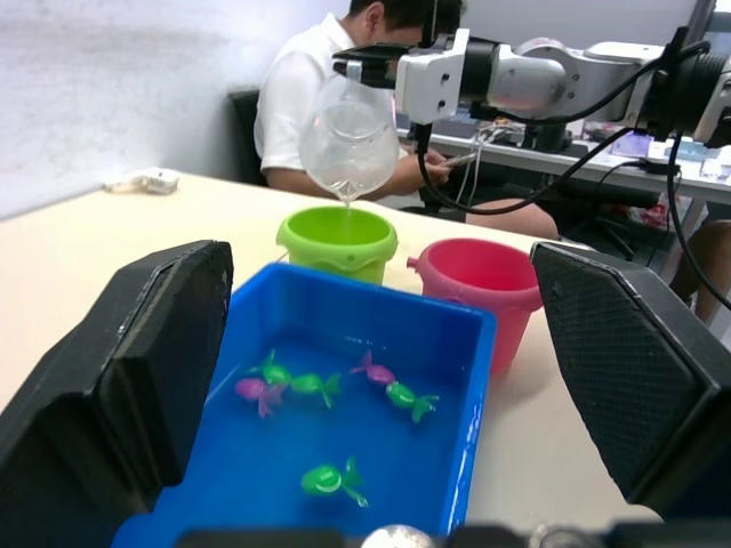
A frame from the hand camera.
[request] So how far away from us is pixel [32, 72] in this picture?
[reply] Approximately 24.4 inches.
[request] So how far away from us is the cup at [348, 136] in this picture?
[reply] Approximately 15.4 inches.
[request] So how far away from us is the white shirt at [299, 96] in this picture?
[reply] Approximately 34.2 inches.
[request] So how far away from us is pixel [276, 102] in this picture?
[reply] Approximately 34.1 inches.
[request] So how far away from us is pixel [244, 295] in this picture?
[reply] Approximately 12.9 inches.
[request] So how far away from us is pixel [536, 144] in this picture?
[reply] Approximately 41.7 inches.
